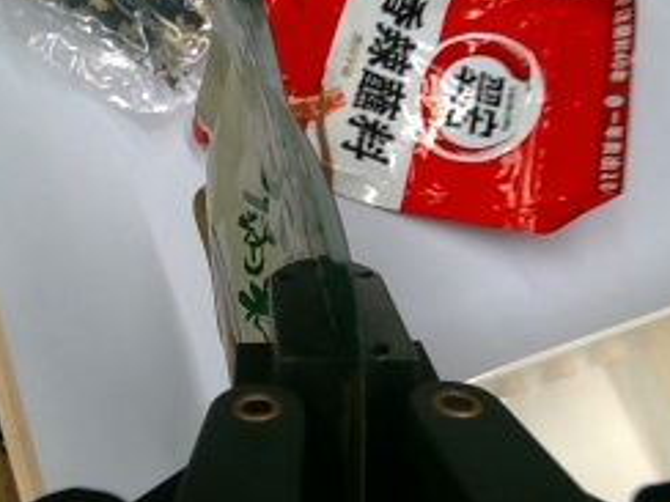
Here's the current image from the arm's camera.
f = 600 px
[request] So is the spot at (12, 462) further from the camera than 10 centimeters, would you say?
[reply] yep
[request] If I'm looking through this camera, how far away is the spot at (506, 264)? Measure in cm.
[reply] 31 centimeters
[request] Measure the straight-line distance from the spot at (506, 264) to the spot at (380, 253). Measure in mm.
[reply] 64 millimeters
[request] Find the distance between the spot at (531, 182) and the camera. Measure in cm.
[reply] 31 centimeters
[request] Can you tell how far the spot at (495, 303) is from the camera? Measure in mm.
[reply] 303 millimeters
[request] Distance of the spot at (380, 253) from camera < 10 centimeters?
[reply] nope
